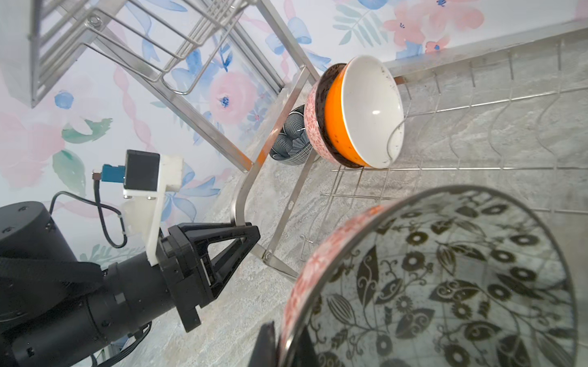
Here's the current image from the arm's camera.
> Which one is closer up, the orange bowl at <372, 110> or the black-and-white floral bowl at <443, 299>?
the black-and-white floral bowl
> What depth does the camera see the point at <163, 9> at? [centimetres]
59cm
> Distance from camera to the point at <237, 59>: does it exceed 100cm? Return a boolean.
false
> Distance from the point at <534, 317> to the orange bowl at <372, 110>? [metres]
0.25m
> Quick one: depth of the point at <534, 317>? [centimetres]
13cm
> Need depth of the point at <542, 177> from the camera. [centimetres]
27cm
